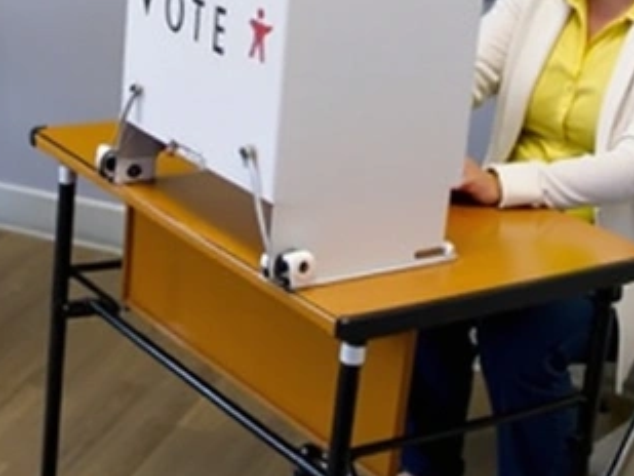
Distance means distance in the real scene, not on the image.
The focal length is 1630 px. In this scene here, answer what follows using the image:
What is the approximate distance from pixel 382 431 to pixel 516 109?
76 cm

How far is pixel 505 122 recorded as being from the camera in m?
2.68

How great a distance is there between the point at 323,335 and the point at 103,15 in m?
1.79

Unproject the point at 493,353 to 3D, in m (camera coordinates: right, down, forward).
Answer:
(0.25, 0.17, 2.39)

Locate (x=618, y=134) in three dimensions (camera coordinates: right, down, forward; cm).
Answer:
(46, -16, 254)

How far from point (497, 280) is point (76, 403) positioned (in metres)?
1.39

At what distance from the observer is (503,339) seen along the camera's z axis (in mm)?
2375

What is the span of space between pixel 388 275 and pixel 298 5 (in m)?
0.37

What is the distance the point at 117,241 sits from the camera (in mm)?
3872

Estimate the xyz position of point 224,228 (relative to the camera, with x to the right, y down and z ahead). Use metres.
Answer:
(-0.12, -0.01, 2.06)

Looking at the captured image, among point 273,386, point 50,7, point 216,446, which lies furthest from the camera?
point 50,7

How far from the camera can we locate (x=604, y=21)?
2.60m

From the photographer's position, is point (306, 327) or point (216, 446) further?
point (216, 446)

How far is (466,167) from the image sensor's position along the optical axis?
2.27m

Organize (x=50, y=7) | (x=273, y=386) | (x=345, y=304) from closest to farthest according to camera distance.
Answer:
(x=345, y=304)
(x=273, y=386)
(x=50, y=7)

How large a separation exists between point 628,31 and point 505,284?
28.5 inches

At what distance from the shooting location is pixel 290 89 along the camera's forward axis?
6.03 feet

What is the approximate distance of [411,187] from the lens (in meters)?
1.98

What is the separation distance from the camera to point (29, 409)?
123 inches

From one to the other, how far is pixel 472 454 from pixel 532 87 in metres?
0.81

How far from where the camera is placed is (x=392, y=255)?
200 cm

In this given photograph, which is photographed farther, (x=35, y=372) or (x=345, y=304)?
(x=35, y=372)
